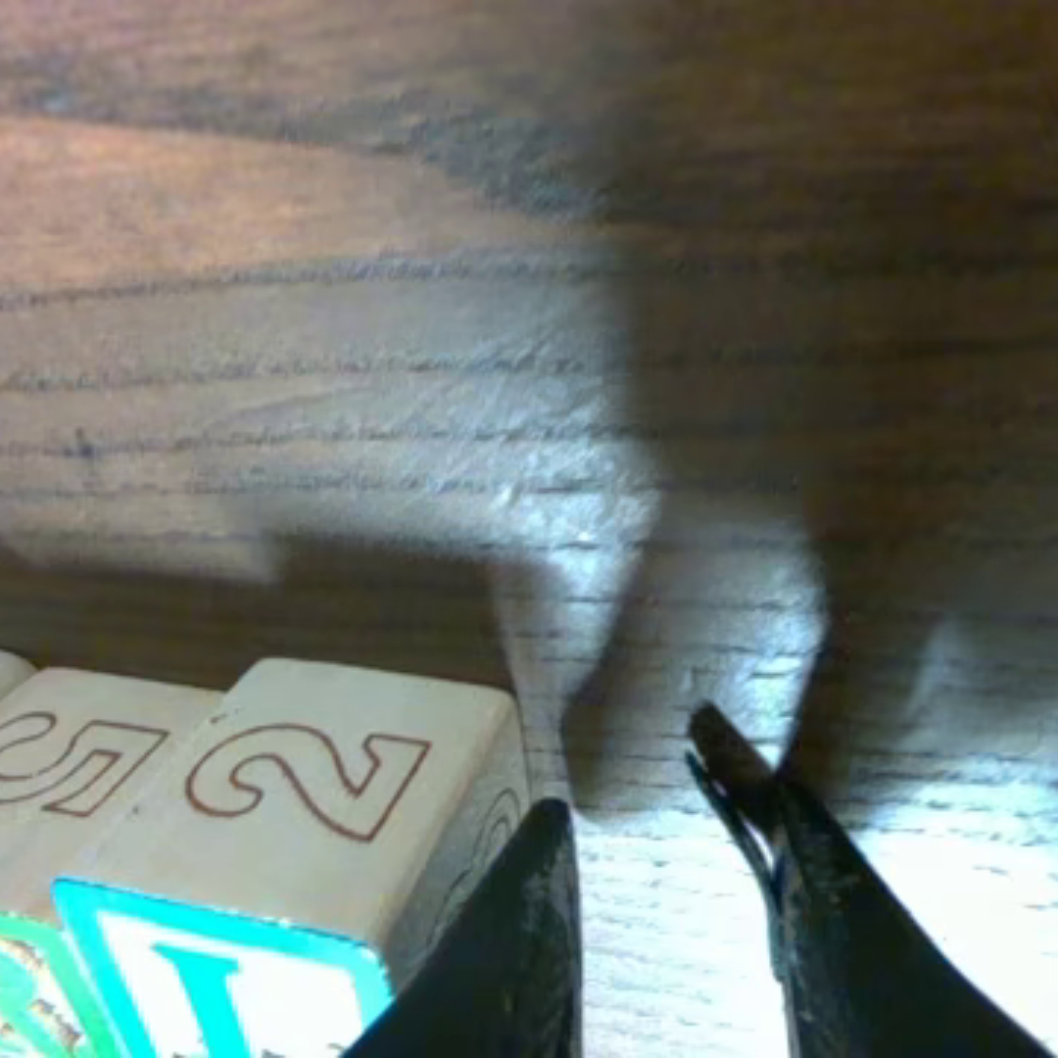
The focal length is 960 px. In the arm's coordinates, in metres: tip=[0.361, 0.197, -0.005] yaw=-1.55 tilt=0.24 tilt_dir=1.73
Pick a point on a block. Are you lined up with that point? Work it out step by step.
Block: pixel (260, 906)
Spot straight below the gripper: (664, 830)
Error right in the picture ≈ -0.026 m
Error up in the picture ≈ 0.014 m (as if seen from straight overhead; perspective puts the point's pixel below the landing spot)
Picture right, in the arm's axes = (cos(yaw), sin(yaw)) = (cos(-1.55), sin(-1.55)) = (0.021, -1.000)
Picture up, in the arm's axes = (-sin(yaw), cos(yaw)) = (1.000, 0.021)
Move = error right × picture right + error up × picture up = -0.026 × (0.021, -1.000) + 0.014 × (1.000, 0.021) = (0.013, 0.026) m
Goal = tip + move = (0.361, 0.197) + (0.013, 0.026) = (0.374, 0.223) m
Distance to move = √(0.013² + 0.026²) = 0.029 m
Lined up (within 0.02 m)? 0.029 ≥ 0.02, so no
